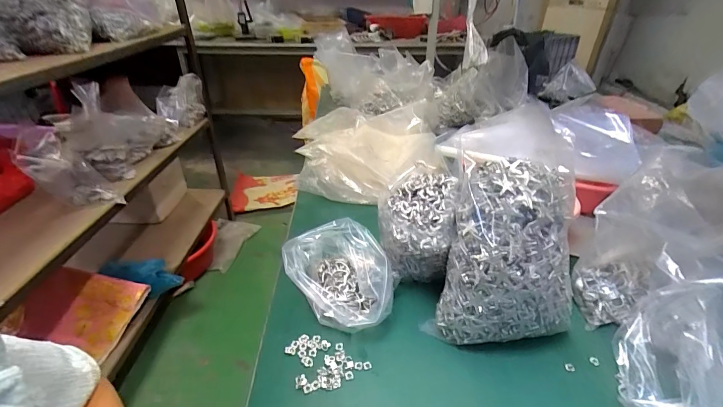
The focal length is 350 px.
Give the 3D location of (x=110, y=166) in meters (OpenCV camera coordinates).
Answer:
(-0.740, -0.110, 1.045)

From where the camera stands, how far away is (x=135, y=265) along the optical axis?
44.95 inches

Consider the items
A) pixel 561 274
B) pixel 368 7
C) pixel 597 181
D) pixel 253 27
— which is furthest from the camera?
pixel 253 27

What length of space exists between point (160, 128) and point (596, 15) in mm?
2555

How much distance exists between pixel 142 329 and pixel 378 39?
5.750ft

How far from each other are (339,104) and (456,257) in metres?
0.976

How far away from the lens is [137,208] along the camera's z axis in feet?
5.036

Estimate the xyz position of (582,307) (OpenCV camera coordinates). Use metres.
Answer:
(0.321, 0.151, 0.516)

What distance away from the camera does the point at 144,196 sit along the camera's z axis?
1.425 m

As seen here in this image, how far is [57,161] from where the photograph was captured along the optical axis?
0.865 m

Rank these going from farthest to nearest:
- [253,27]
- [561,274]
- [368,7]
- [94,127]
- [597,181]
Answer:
[253,27] → [368,7] → [94,127] → [597,181] → [561,274]

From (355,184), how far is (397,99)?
1.664 feet

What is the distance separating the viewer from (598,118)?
2.772ft

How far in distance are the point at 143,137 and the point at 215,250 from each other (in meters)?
0.575

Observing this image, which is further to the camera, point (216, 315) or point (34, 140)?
point (216, 315)

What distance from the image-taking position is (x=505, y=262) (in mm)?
391

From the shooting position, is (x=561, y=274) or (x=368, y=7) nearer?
(x=561, y=274)

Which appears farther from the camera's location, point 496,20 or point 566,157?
point 496,20

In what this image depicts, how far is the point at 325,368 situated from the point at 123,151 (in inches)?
39.41

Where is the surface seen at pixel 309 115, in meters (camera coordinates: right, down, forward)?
(-0.239, -0.405, 1.632)

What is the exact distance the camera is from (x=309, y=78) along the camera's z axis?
1869 mm

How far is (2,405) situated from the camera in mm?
204

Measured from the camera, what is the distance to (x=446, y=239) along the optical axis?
462 mm
